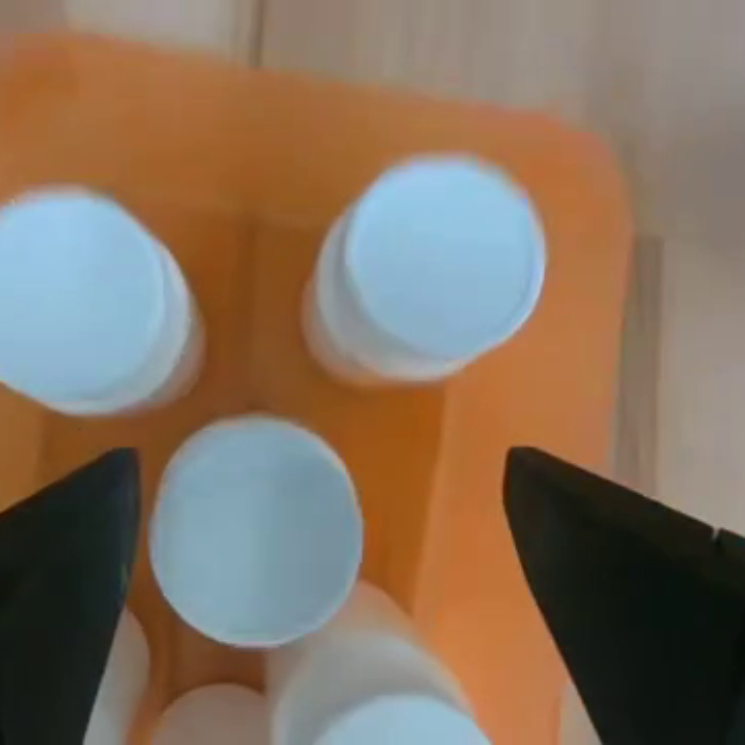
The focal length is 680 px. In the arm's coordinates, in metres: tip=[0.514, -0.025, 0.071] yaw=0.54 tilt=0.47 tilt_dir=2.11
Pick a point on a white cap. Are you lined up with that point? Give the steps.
White cap: at (259, 516)
Spot straight below the gripper: (339, 483)
Gap right in the picture ≈ -0.013 m
Gap up in the picture ≈ -0.005 m
Picture right, in the arm's axes = (cos(yaw), sin(yaw)) = (cos(0.54), sin(0.54)) = (0.858, 0.514)
Picture up, in the arm's axes = (-sin(yaw), cos(yaw)) = (-0.514, 0.858)
Move = gap right * picture right + gap up * picture up = -0.013 * (0.858, 0.514) + (-0.005) * (-0.514, 0.858) = (-0.009, -0.011) m
Goal = tip + move = (0.514, -0.025) + (-0.009, -0.011) = (0.505, -0.036) m
Length of the move = sqrt((-0.009)^2 + (-0.011)^2) = 0.014 m
Lined up (within 0.02 m)? 0.014 < 0.02, so yes
